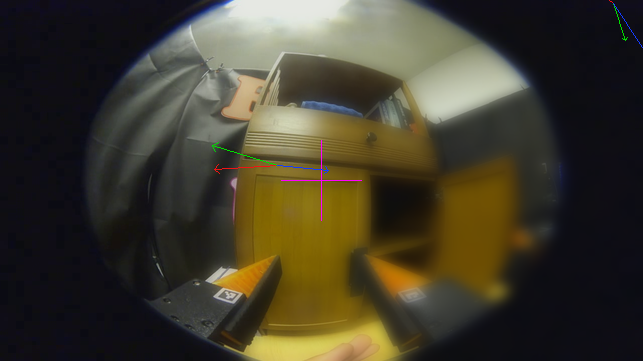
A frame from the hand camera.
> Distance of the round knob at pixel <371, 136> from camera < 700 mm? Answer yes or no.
Yes
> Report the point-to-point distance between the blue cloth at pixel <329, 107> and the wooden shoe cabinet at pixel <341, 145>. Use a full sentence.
The distance separating the blue cloth at pixel <329, 107> and the wooden shoe cabinet at pixel <341, 145> is roughly 149 mm.
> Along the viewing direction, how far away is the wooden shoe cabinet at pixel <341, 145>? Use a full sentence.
The camera sees the wooden shoe cabinet at pixel <341, 145> at a depth of 335 mm.
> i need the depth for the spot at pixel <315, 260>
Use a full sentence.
Relative to the camera, the spot at pixel <315, 260> sits at a depth of 275 mm.
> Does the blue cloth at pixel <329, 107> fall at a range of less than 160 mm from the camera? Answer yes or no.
No
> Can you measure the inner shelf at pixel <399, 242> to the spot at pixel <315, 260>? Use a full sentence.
The vector from the inner shelf at pixel <399, 242> to the spot at pixel <315, 260> has a length of 286 mm.
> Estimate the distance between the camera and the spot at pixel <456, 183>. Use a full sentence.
The spot at pixel <456, 183> lies at roughly 336 mm from the camera.
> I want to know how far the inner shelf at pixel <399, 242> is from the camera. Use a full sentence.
The inner shelf at pixel <399, 242> sits 413 mm from the camera.
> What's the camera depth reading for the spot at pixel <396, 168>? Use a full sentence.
Relative to the camera, the spot at pixel <396, 168> sits at a depth of 364 mm.
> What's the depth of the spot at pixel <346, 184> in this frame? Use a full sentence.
The image puts the spot at pixel <346, 184> at a depth of 319 mm.
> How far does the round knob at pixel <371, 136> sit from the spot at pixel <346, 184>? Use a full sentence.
From the spot at pixel <346, 184> to the round knob at pixel <371, 136> it is 139 mm.
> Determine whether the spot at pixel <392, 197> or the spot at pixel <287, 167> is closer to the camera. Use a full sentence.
In the depth comparison of the spot at pixel <392, 197> and the spot at pixel <287, 167>, the closer one is the spot at pixel <287, 167>.
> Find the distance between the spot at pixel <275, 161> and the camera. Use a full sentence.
The z-distance from the camera to the spot at pixel <275, 161> is 287 mm.
